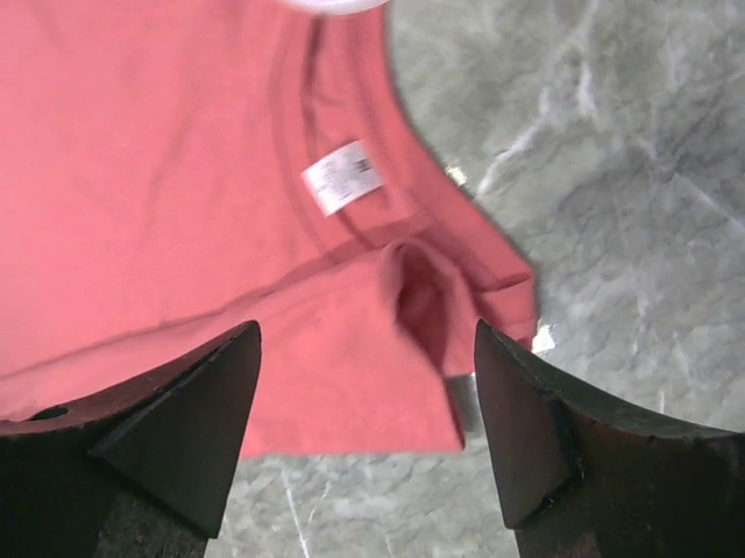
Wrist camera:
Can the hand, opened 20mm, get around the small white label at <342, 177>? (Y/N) N
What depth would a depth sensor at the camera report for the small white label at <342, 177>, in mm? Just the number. 224
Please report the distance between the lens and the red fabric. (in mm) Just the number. 283
